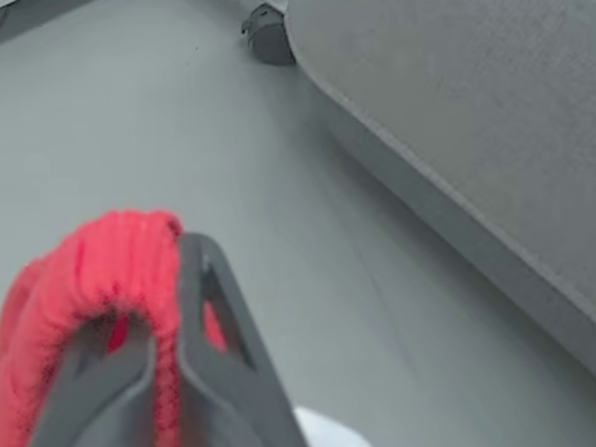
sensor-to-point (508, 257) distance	0.508 m
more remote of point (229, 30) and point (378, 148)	Point (229, 30)
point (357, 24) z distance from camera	0.499 m
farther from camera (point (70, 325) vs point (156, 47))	Point (156, 47)
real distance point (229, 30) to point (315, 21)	0.248 m
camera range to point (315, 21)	0.534 m
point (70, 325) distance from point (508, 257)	0.453 m
